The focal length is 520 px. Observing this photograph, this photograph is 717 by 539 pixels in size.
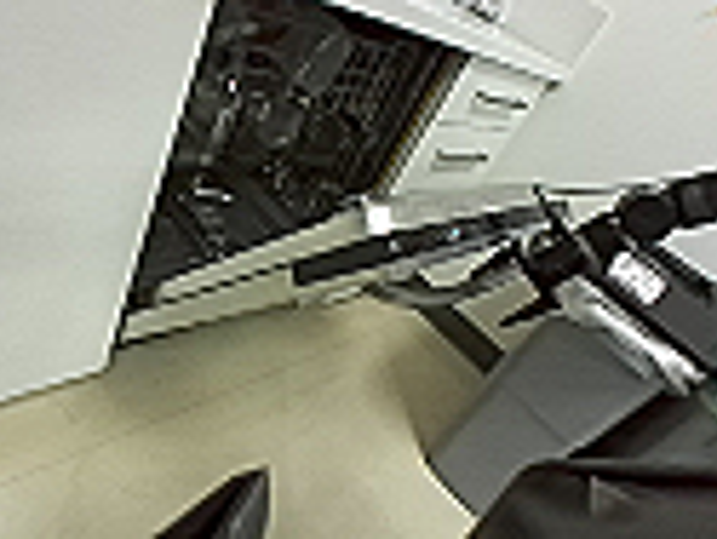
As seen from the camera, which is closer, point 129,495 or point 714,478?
point 714,478

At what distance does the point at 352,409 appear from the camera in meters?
1.34

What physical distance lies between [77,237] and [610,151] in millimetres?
1320

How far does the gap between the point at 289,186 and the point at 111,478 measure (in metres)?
0.76

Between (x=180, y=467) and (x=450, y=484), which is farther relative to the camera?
(x=450, y=484)

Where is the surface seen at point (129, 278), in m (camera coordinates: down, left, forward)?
(0.014, 0.374, 0.836)

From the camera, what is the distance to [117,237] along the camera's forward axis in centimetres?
76.3

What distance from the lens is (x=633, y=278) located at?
36.87 inches

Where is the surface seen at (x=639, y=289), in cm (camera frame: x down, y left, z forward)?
(3.5, -48.7, 91.7)

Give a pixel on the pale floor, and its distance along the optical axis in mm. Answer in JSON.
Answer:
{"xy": [220, 415], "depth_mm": 1147}

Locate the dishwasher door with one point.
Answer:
[410,243]

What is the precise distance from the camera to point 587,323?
909mm

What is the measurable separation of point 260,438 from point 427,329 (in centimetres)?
80.3

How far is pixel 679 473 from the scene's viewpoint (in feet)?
0.96

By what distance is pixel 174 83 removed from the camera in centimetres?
63.8

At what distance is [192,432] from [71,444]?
22.6cm

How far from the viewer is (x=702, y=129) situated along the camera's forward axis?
1.30 m

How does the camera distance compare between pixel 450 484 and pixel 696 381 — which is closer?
pixel 696 381

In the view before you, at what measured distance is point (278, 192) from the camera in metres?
1.33
